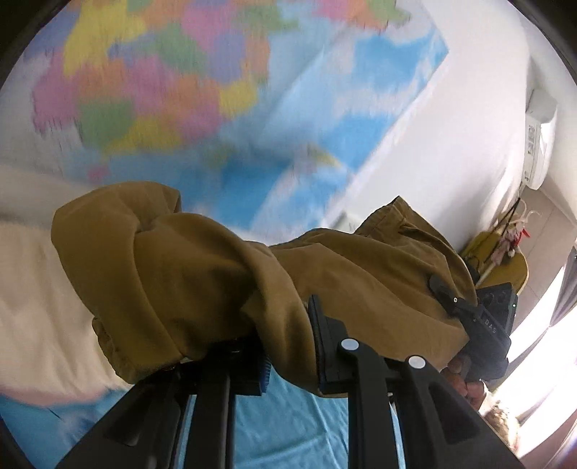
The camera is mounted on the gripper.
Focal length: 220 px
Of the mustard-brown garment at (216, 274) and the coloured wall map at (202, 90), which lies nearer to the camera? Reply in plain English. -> The mustard-brown garment is in front.
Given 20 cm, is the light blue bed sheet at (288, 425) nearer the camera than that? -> nope
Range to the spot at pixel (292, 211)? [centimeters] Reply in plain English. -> About 43.6 cm.
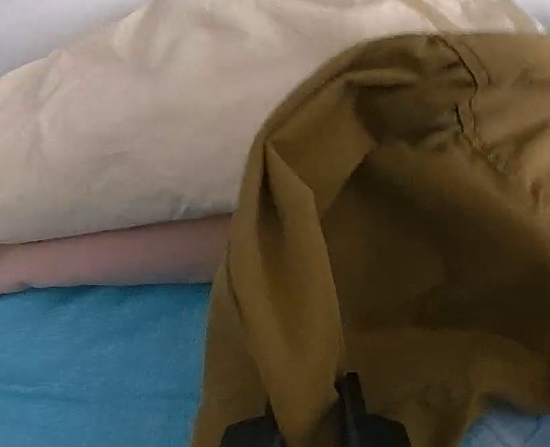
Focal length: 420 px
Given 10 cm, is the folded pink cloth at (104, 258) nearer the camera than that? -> nope
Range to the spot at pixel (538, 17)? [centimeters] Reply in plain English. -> About 32.3 cm.
